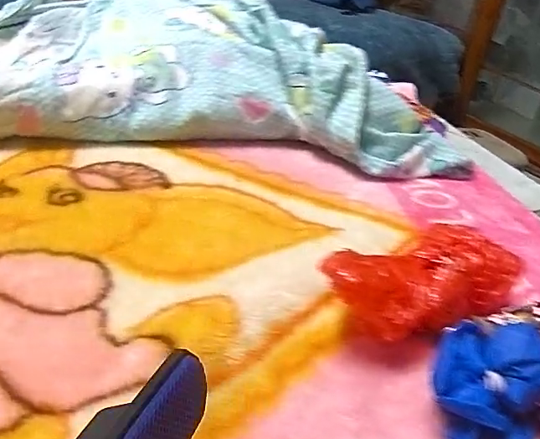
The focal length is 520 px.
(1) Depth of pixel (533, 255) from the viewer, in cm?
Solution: 39.2 cm.
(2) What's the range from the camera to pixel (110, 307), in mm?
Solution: 273 mm.
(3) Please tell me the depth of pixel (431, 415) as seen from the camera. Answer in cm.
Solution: 23.7 cm.
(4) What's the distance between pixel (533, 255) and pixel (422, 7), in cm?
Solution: 245.6 cm.
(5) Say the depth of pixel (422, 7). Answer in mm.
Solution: 2486 mm.
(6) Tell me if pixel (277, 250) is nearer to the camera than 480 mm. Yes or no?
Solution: Yes.
